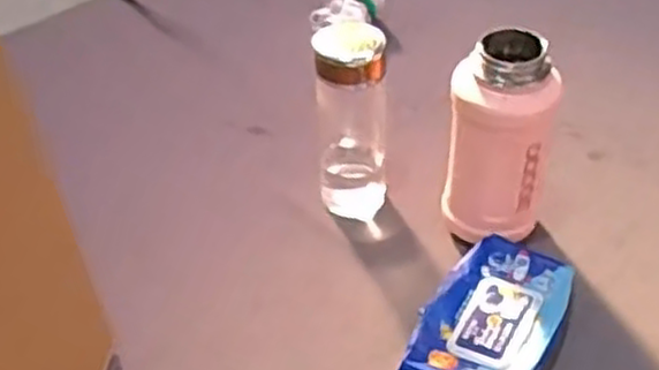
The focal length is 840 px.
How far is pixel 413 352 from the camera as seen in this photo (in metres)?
0.736

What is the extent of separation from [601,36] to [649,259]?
0.427m

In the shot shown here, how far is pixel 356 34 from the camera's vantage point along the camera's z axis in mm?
816

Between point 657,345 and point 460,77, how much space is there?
31.5cm

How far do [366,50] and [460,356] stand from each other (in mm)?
299

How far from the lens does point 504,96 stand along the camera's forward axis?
2.530 ft

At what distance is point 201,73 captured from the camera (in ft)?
3.932

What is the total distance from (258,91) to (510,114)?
0.492 metres

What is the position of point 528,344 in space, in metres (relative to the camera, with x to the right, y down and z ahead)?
(0.178, 0.143, 0.742)

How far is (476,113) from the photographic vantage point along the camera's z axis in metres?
0.786

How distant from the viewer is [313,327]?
812 millimetres

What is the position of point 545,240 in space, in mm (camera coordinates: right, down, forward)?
(227, 59, 880)

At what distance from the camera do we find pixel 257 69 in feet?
3.960

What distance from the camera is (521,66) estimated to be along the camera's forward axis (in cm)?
76.5

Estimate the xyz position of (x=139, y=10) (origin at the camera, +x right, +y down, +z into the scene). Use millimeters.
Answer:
(-270, -245, 1242)

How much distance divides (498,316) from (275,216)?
28.2 centimetres

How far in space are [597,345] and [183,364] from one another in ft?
1.263

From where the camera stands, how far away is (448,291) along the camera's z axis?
0.798 meters
